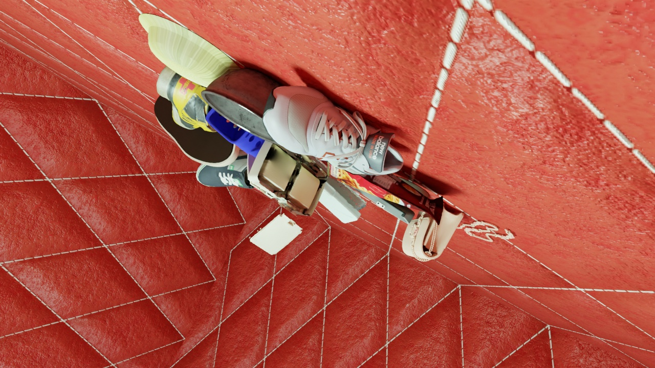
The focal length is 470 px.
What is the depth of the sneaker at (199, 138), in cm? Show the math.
Opposite edges: (153, 106), (235, 159)
True size across the view: about 23.0 cm
Size in the image = sqrt((235 - 153)^2 + (159 - 106)^2) = 98 px
Depth = focal length * true size / size in the image = 470 * 23.0 / 98 = 110.3 cm
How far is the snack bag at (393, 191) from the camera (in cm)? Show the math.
Opposite edges: (330, 165), (442, 213)
True size across the view: about 21.0 cm
Size in the image = sqrt((442 - 330)^2 + (213 - 165)^2) = 122 px
Depth = focal length * true size / size in the image = 470 * 21.0 / 122 = 80.9 cm
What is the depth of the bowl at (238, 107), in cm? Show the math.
Opposite edges: (203, 98), (272, 138)
True size across the view: about 12.0 cm
Size in the image = sqrt((272 - 203)^2 + (138 - 98)^2) = 80 px
Depth = focal length * true size / size in the image = 470 * 12.0 / 80 = 70.5 cm
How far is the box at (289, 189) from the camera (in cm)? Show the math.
Opposite edges: (271, 142), (271, 255)
True size across the view: about 19.9 cm
Size in the image = 255 - 142 = 113 px
Depth = focal length * true size / size in the image = 470 * 19.9 / 113 = 82.8 cm
